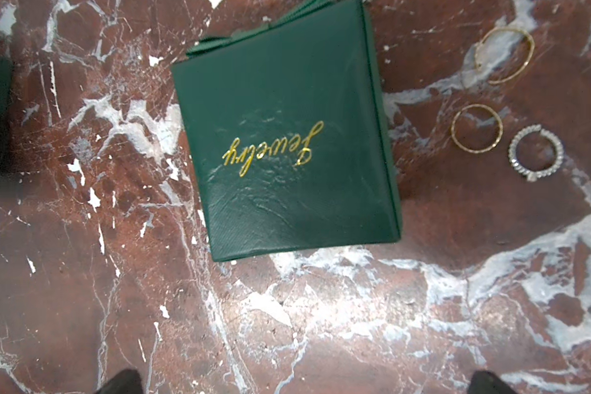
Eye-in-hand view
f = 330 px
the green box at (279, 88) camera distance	12.9 centimeters.
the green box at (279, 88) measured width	8.2 centimeters.
